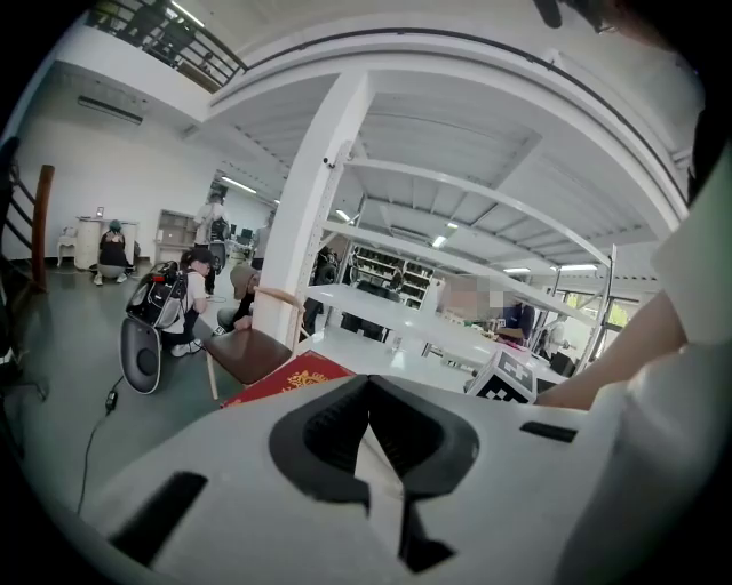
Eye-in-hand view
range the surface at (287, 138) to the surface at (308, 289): 289 cm
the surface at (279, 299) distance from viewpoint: 96 cm
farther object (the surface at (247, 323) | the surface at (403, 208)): the surface at (403, 208)
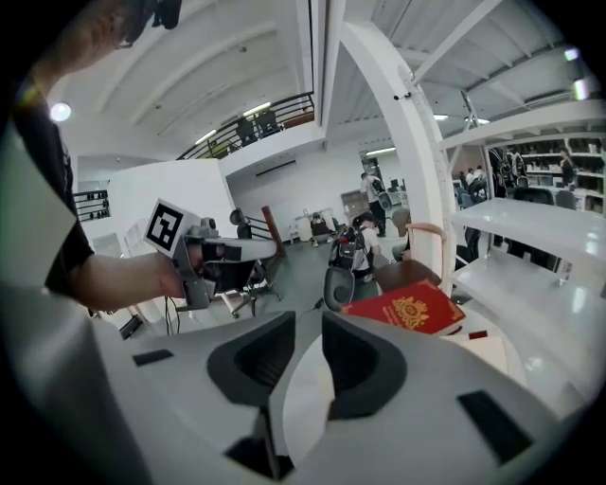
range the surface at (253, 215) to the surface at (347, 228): 377 cm
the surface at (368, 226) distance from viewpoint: 148 cm
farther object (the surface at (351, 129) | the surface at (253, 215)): the surface at (253, 215)
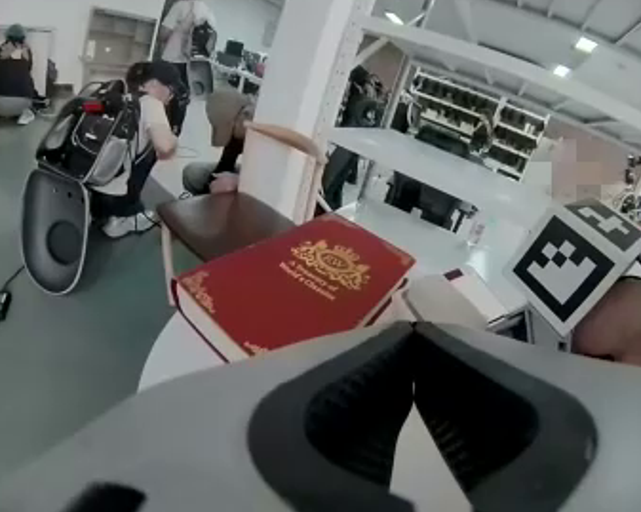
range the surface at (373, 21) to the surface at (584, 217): 98 cm
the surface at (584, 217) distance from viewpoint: 13 cm
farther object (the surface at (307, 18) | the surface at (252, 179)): the surface at (252, 179)
